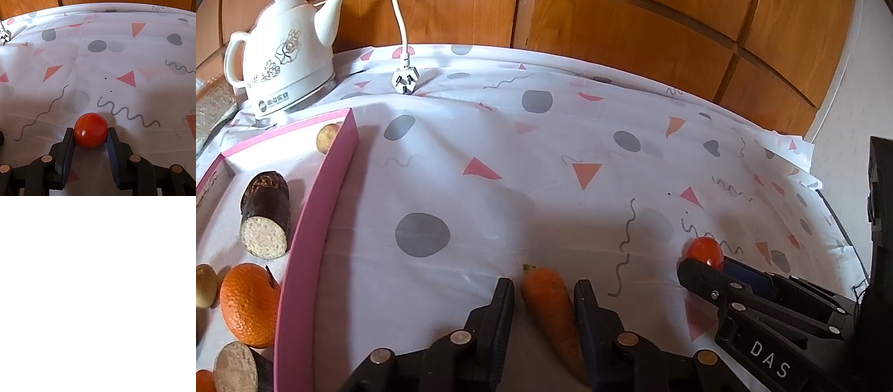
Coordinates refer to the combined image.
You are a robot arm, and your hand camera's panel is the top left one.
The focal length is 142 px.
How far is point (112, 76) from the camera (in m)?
0.172
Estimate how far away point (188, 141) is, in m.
0.103
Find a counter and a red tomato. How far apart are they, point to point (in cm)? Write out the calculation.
Counter: at (139, 53), depth ≈ 19.8 cm
Red tomato: at (91, 130), depth ≈ 10.7 cm
Gap across the image ≈ 11.6 cm
Depth gap = 19.8 − 10.7 = 9.1 cm
Total distance = √(gap across the image² + depth gap²) = √(11.6² + 9.1²) = 14.7 cm
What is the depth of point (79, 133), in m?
0.109
